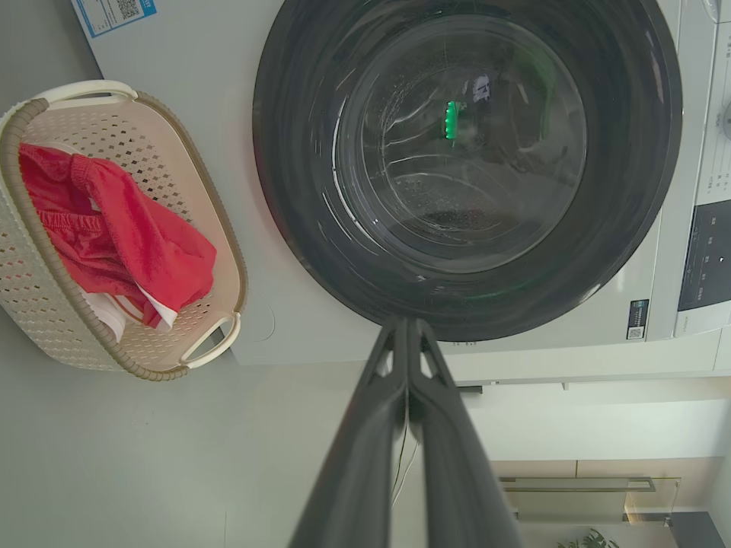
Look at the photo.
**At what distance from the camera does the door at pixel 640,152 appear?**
approx. 374 millimeters

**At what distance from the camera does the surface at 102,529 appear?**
approx. 426 millimeters

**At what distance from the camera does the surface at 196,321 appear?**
approx. 481 millimeters

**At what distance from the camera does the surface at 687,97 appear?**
approx. 363 millimeters

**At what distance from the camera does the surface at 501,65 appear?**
approx. 431 millimeters

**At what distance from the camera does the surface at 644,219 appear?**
approx. 392 millimeters

